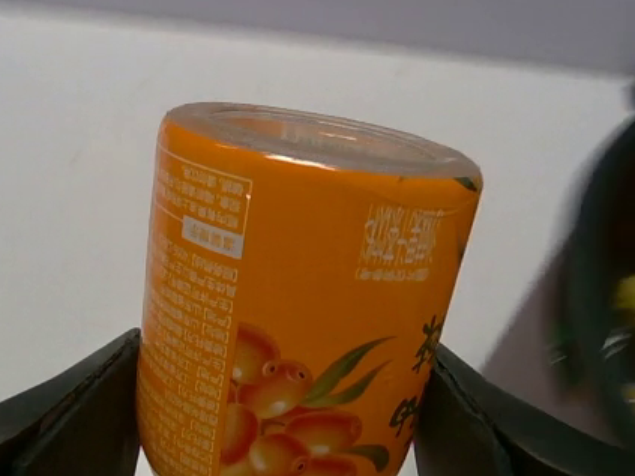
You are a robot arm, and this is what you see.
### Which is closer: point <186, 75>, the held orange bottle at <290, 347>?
The held orange bottle at <290, 347>.

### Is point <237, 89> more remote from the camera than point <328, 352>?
Yes.

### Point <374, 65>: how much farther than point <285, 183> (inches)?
17.8 inches.

